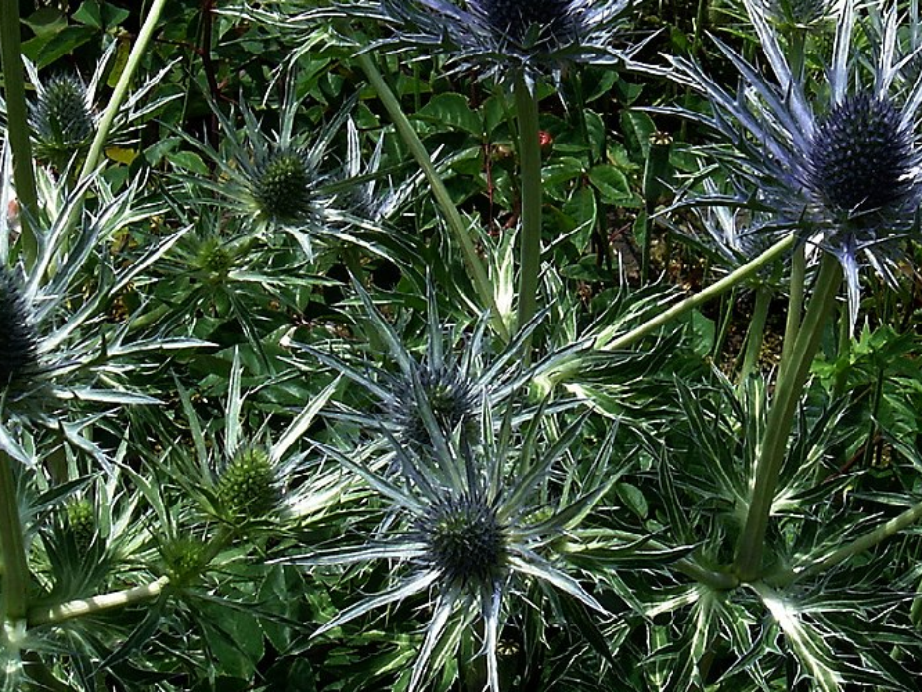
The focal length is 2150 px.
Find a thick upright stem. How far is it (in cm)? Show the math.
Pixel: (785, 418)
Endpoints: (742, 577), (828, 263)
Apparent span = √((828 - 742)² + (577 - 263)²) = 326 px
Physical span ≈ 7.5 cm
Distance = focal length × physical span / apparent span = 2150 × 7.5 / 326 = 49.5 cm
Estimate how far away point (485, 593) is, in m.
0.468
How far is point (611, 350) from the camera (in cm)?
54.2
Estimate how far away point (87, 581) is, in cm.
50.1
